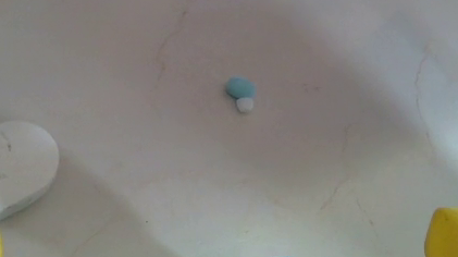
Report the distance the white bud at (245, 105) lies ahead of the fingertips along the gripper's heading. The white bud at (245, 105) lies ahead of the gripper tips, along the gripper axis, by 0.202 metres.
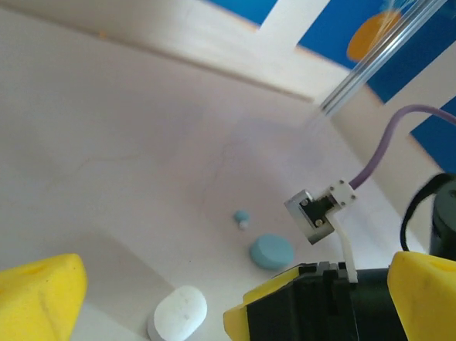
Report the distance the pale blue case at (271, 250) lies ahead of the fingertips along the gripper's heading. The pale blue case at (271, 250) lies ahead of the gripper tips, along the gripper axis, by 0.236 metres.
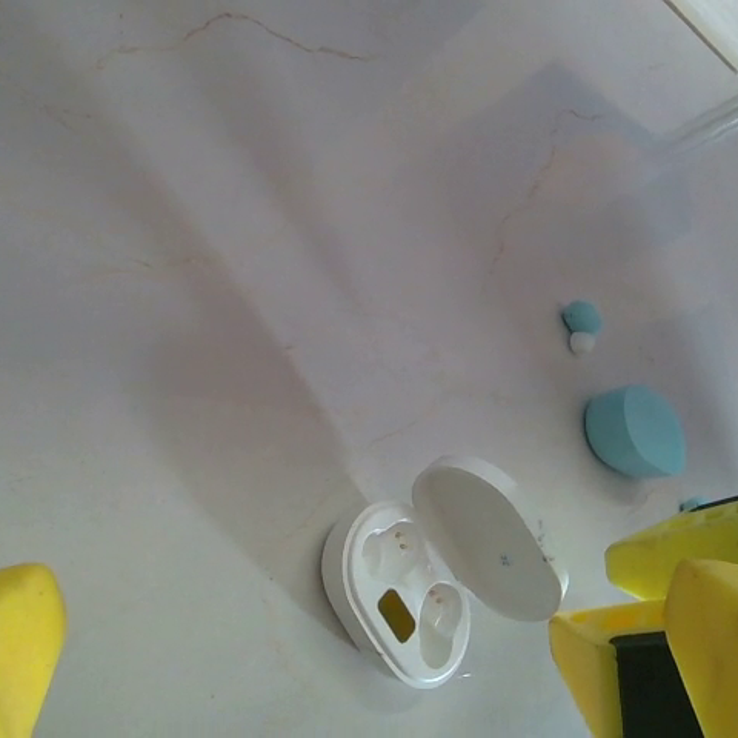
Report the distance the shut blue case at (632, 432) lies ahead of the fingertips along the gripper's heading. The shut blue case at (632, 432) lies ahead of the gripper tips, along the gripper axis, by 0.174 metres.
